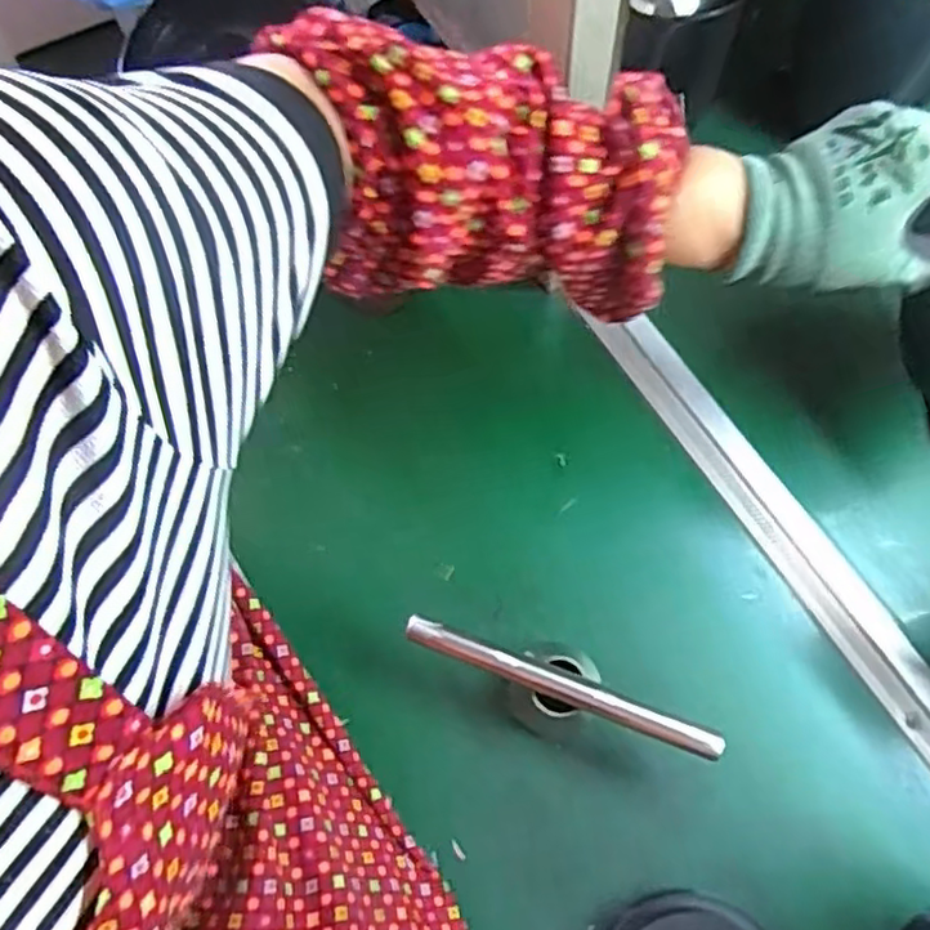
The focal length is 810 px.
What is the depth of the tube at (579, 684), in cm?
49.9
